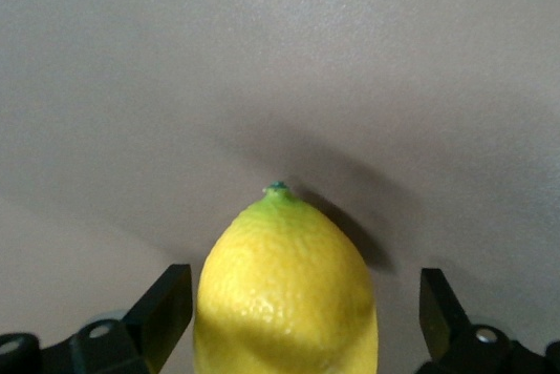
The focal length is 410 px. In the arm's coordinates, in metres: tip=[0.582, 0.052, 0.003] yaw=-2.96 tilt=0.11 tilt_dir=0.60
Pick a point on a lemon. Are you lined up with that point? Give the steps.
Lemon: pixel (287, 299)
Spot straight below the gripper: (306, 288)
Gap right in the image ≈ 0.002 m
Gap up in the image ≈ 0.020 m (measured in the arm's xy plane; from this camera angle, the point appears below the landing spot)
Image right, in the arm's axes = (cos(yaw), sin(yaw)) = (cos(-2.96), sin(-2.96)) = (-0.984, -0.181)
Image up, in the arm's axes = (-sin(yaw), cos(yaw)) = (0.181, -0.984)
Move = gap right · image right + gap up · image up = 0.002 · (-0.984, -0.181) + 0.020 · (0.181, -0.984) = (0.002, -0.020) m
New position = tip + move = (0.582, 0.052) + (0.002, -0.020) = (0.584, 0.032) m
Distance to move = √(0.002² + (-0.020)²) = 0.02010 m
Lined up (within 0.02 m)? 0.02010 ≥ 0.02, so no
